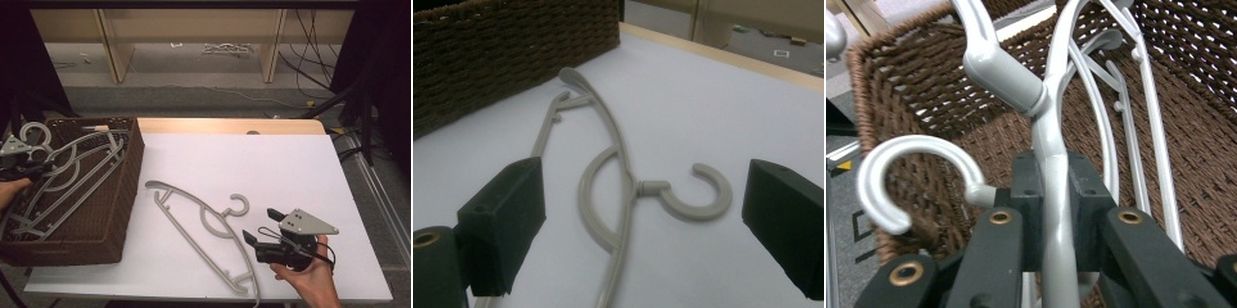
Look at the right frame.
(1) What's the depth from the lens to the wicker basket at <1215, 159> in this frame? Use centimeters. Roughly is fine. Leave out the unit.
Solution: 22
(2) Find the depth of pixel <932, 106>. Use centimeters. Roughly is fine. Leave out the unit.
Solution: 25
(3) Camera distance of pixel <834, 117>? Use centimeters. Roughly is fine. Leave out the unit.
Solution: 106
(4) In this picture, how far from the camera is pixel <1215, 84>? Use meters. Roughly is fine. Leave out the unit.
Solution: 0.24
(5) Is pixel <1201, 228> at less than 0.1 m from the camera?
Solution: no
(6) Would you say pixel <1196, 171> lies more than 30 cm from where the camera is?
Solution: no
